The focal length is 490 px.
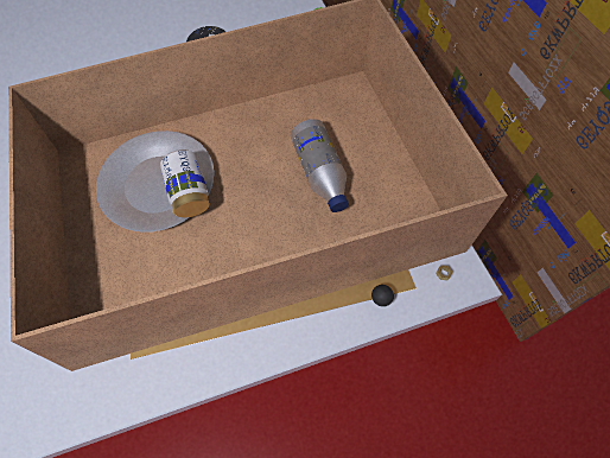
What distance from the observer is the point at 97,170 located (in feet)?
2.692

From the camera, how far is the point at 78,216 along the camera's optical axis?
2.559 ft

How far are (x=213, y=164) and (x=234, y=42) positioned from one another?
20.3cm

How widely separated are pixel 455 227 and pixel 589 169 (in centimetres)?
41.2

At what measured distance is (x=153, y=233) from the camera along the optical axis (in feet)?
2.523

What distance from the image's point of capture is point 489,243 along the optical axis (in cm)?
132.2

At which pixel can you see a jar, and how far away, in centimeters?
(184,183), 71.5 centimeters

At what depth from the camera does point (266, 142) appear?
33.47 inches

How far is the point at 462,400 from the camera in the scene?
4.216ft

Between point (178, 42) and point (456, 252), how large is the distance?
677 millimetres

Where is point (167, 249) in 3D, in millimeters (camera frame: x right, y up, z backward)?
(-216, -33, -757)

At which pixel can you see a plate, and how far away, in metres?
(141, 180), 0.807 metres

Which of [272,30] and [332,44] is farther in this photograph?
[332,44]

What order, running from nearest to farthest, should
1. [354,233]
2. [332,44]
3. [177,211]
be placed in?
[177,211] → [354,233] → [332,44]

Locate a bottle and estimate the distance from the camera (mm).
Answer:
(321, 163), 761 mm

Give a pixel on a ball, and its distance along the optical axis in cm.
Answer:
(382, 296), 70.2 cm

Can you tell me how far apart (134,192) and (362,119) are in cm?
42.1

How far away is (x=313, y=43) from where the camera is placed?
82.1 centimetres

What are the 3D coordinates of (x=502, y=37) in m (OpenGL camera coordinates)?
(0.395, 0.386, -0.989)

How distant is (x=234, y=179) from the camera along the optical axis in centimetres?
81.5
